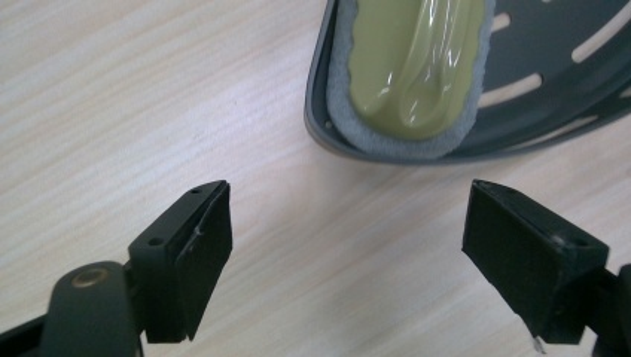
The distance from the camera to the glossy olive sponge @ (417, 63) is 0.14m.
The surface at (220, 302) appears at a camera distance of 0.19m.
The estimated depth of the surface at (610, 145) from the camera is 0.20m.
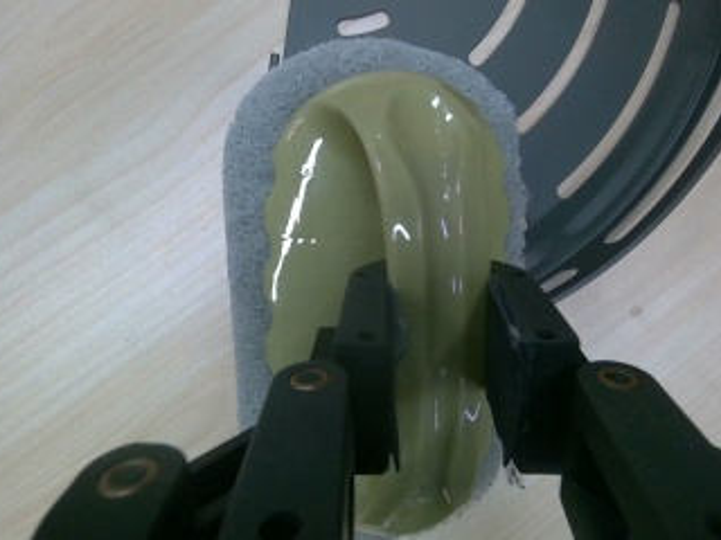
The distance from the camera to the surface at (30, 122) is 0.22m.
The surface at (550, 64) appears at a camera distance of 0.24m.
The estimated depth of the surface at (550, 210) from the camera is 0.25m.
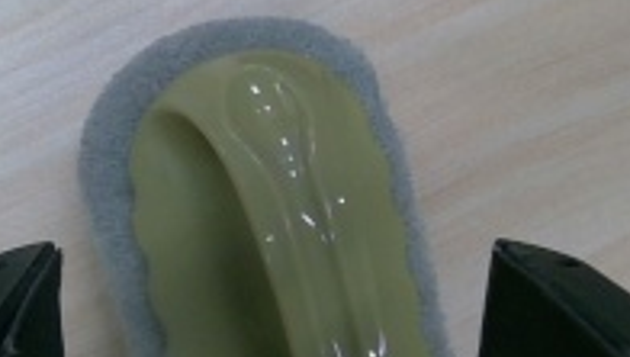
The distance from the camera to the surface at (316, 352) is 0.14m.
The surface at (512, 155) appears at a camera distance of 0.22m.
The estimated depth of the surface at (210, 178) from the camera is 0.15m.
